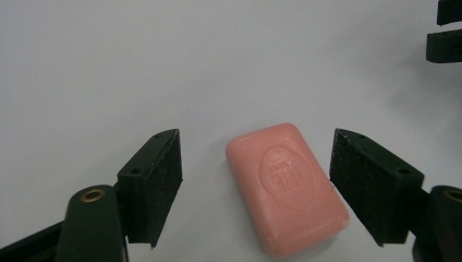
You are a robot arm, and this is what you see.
> What is the length of the soap bar at its widest or tallest, whichever is longer? Round it.
7 cm
> Give your best guess for how wide the soap bar is. Round it.
5 cm
> Along the viewing direction, how far away is the soap bar? Round it.
13 cm
